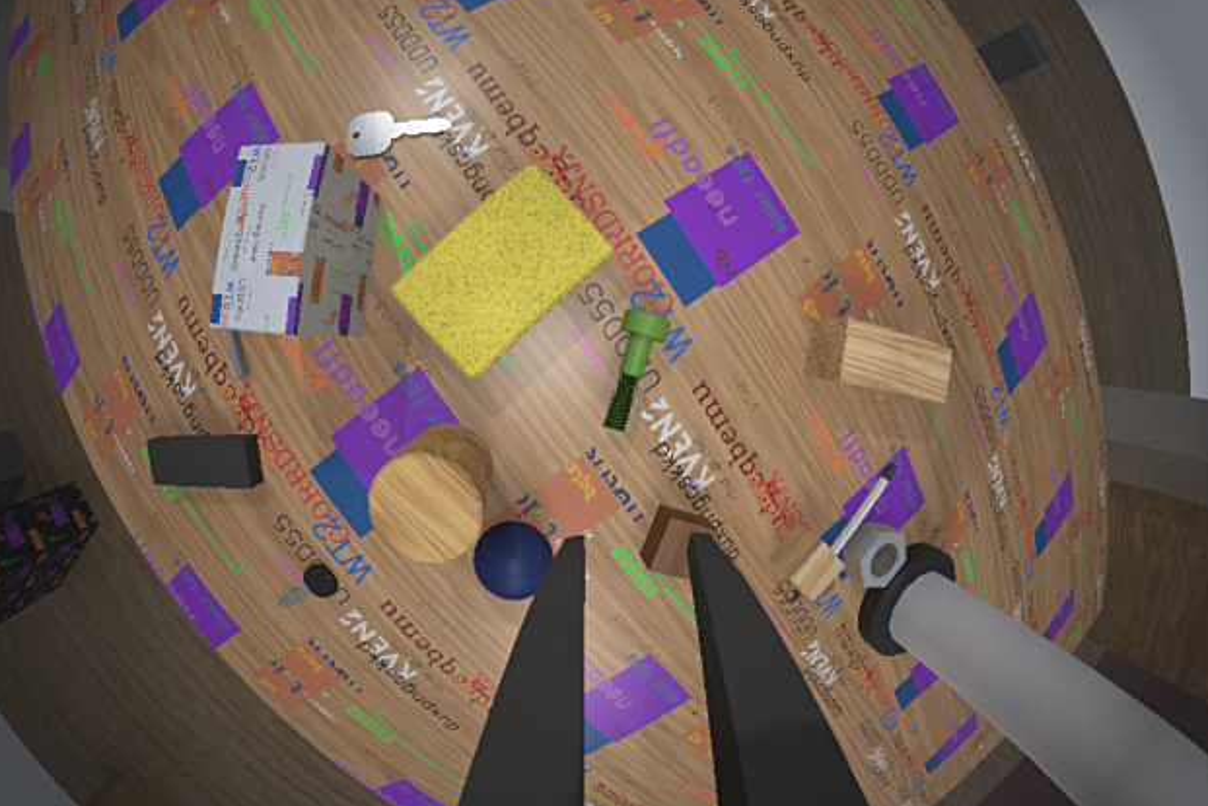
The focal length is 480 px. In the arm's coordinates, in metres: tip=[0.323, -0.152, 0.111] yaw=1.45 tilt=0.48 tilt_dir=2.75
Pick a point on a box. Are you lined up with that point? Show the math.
Box: at (296, 244)
Going straight down, the gripper lands at: (580, 440)
Gap right in the picture: about -0.108 m
Gap up in the picture: about 0.087 m
Picture right, in the arm's axes = (cos(yaw), sin(yaw)) = (cos(1.45), sin(1.45)) = (0.121, 0.993)
Picture up, in the arm's axes = (-sin(yaw), cos(yaw)) = (-0.993, 0.121)
Move = gap right * picture right + gap up * picture up = -0.108 * (0.121, 0.993) + 0.087 * (-0.993, 0.121) = (-0.099, -0.097) m
New position = tip + move = (0.323, -0.152) + (-0.099, -0.097) = (0.224, -0.249) m
Length of the move = sqrt((-0.099)^2 + (-0.097)^2) = 0.139 m
Lined up (within 0.02 m)? 0.139 >= 0.02, so no
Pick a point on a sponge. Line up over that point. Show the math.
Sponge: at (500, 269)
Going straight down, the gripper lands at: (580, 440)
Gap right in the picture: about -0.037 m
Gap up in the picture: about 0.081 m
Picture right, in the arm's axes = (cos(yaw), sin(yaw)) = (cos(1.45), sin(1.45)) = (0.121, 0.993)
Picture up, in the arm's axes = (-sin(yaw), cos(yaw)) = (-0.993, 0.121)
Move = gap right * picture right + gap up * picture up = -0.037 * (0.121, 0.993) + 0.081 * (-0.993, 0.121) = (-0.085, -0.027) m
New position = tip + move = (0.323, -0.152) + (-0.085, -0.027) = (0.238, -0.179) m
Length of the move = sqrt((-0.085)^2 + (-0.027)^2) = 0.089 m
Lined up to begin with (within 0.02 m)? 0.089 >= 0.02, so no
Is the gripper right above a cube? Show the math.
Cube: at (806, 561)
Going straight down, the gripper lands at: (580, 440)
Gap right in the picture: about 0.121 m
Gap up in the picture: about -0.071 m
Picture right, in the arm's axes = (cos(yaw), sin(yaw)) = (cos(1.45), sin(1.45)) = (0.121, 0.993)
Picture up, in the arm's axes = (-sin(yaw), cos(yaw)) = (-0.993, 0.121)
Move = gap right * picture right + gap up * picture up = 0.121 * (0.121, 0.993) + (-0.071) * (-0.993, 0.121) = (0.085, 0.112) m
New position = tip + move = (0.323, -0.152) + (0.085, 0.112) = (0.408, -0.040) m
Length of the move = sqrt(0.085^2 + 0.112^2) = 0.141 m
Lined up (within 0.02 m)? 0.141 >= 0.02, so no
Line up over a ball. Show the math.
Ball: at (512, 559)
Going straight down, the gripper lands at: (580, 440)
Gap right in the picture: about -0.036 m
Gap up in the picture: about -0.047 m
Picture right, in the arm's axes = (cos(yaw), sin(yaw)) = (cos(1.45), sin(1.45)) = (0.121, 0.993)
Picture up, in the arm's axes = (-sin(yaw), cos(yaw)) = (-0.993, 0.121)
Move = gap right * picture right + gap up * picture up = -0.036 * (0.121, 0.993) + (-0.047) * (-0.993, 0.121) = (0.042, -0.041) m
New position = tip + move = (0.323, -0.152) + (0.042, -0.041) = (0.365, -0.193) m
Length of the move = sqrt(0.042^2 + (-0.041)^2) = 0.059 m
Lined up to begin with (within 0.02 m)? 0.059 >= 0.02, so no
